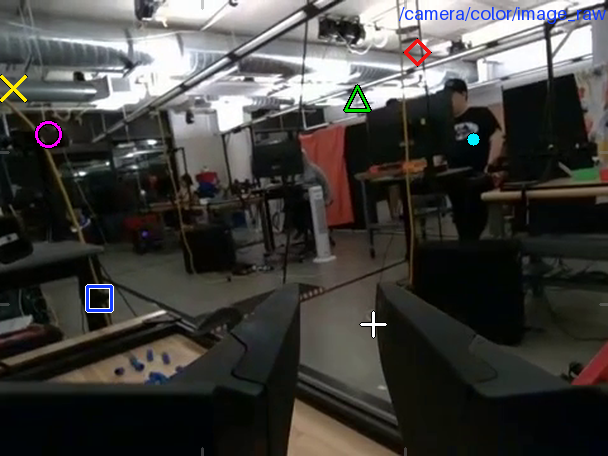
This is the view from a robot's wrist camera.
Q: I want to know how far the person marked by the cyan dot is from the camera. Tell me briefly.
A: Close to 2.9 metres.
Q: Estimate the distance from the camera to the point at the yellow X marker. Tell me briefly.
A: Maybe 4.1 metres.
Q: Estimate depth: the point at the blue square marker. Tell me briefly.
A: 1.5 metres, roughly.
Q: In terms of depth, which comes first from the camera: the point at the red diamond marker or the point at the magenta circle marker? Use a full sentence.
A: The point at the magenta circle marker is the nearer one.
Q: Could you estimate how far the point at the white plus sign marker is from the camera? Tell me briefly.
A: The depth is 2.8 metres.
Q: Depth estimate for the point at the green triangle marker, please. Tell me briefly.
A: It's roughly 5.4 metres from the lens.
